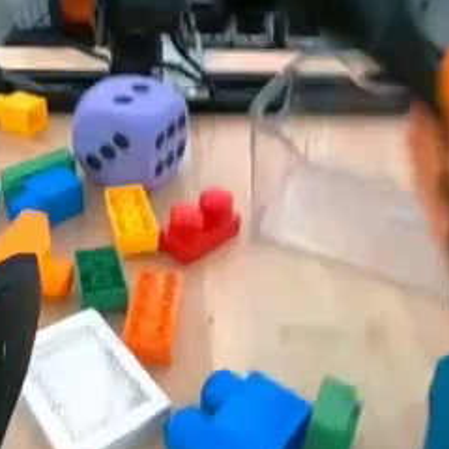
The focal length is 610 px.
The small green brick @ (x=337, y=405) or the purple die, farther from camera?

purple die

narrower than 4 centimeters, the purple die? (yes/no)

No

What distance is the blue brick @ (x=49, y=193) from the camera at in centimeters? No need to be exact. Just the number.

48

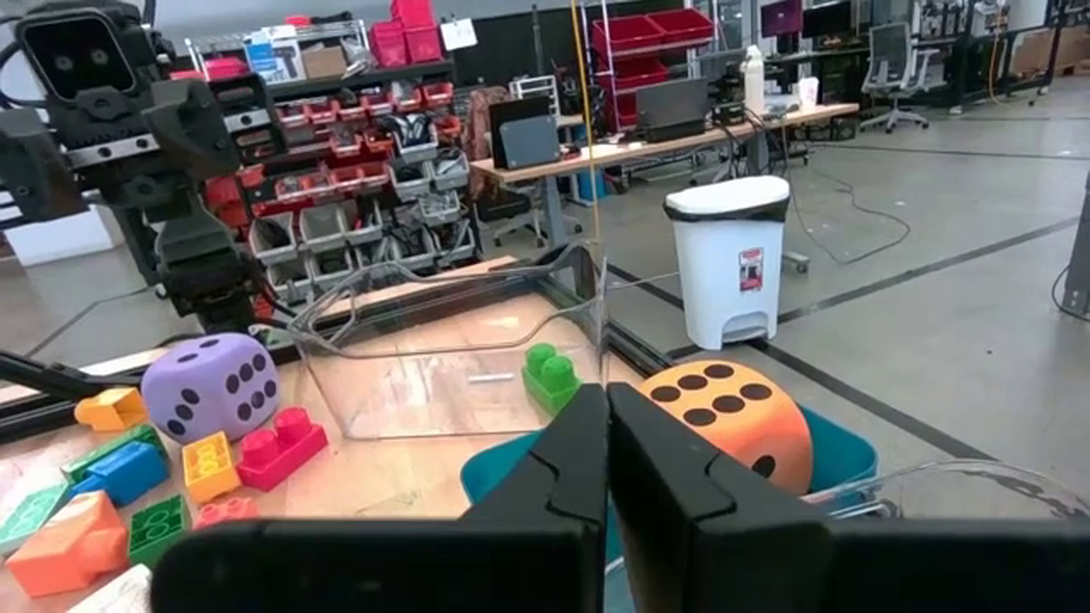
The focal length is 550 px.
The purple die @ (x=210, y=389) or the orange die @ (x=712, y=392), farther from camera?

purple die

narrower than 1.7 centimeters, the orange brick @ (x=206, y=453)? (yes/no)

No

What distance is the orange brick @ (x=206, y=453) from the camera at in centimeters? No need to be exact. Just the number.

44

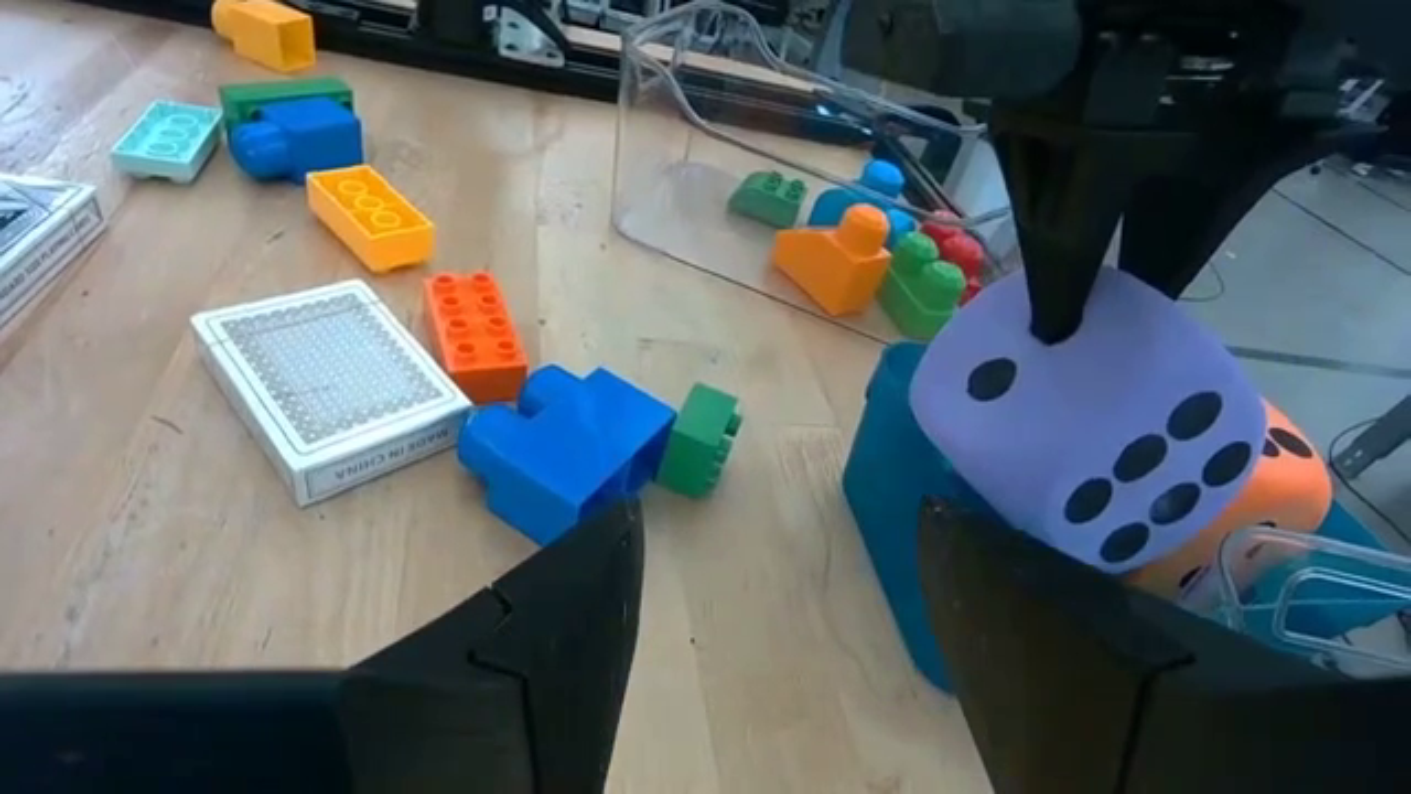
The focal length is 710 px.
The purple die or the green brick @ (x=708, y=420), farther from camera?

green brick

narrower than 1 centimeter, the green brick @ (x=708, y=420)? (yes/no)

No

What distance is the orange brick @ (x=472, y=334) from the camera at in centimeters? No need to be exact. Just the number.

30

